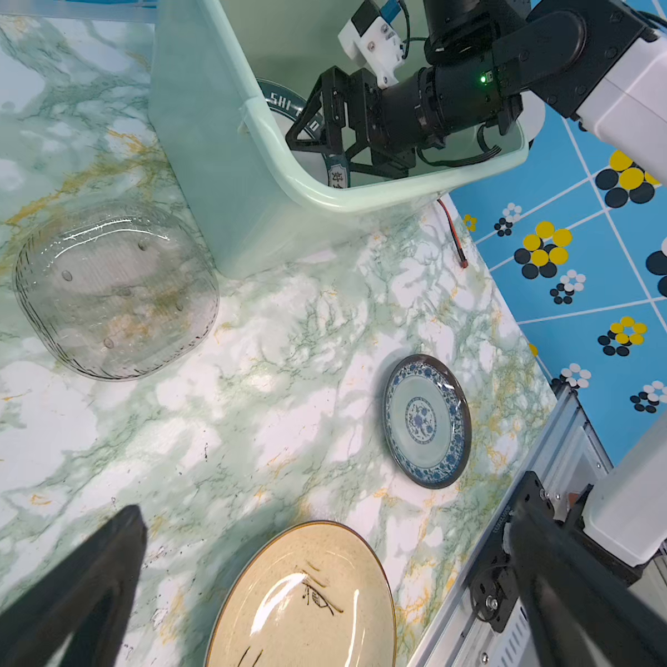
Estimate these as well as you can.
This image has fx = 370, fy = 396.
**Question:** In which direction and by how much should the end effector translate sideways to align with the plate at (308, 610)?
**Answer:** 0.011m left

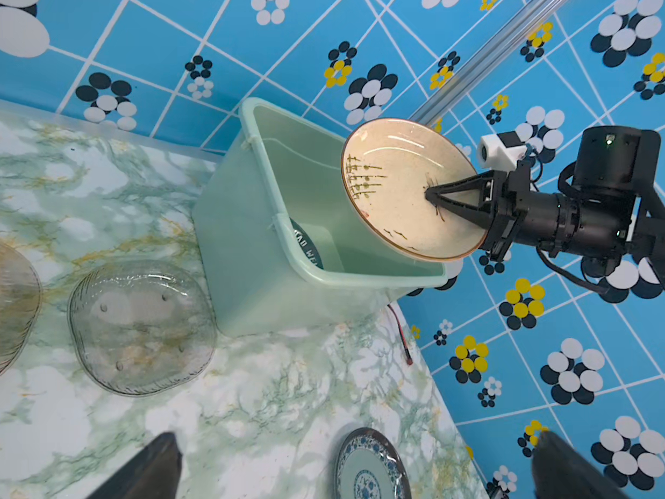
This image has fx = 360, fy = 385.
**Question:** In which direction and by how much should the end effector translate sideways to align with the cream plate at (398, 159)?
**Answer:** 0.060m right

